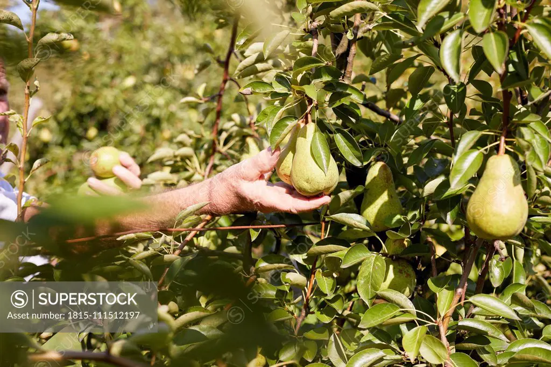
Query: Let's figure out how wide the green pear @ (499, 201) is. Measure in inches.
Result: 2.9 inches
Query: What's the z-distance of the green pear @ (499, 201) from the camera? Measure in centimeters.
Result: 84.0 centimeters
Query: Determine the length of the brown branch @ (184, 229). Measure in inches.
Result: 15.7 inches
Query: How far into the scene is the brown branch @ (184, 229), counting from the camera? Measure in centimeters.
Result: 94.6 centimeters
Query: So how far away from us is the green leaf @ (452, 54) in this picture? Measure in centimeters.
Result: 82.1 centimeters
